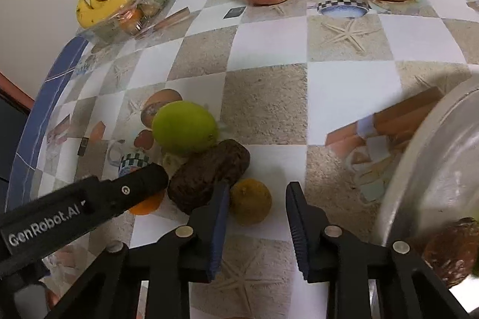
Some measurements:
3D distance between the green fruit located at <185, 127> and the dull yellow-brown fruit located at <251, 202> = 6 cm
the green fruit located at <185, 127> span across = 4 cm
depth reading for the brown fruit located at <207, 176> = 12 cm
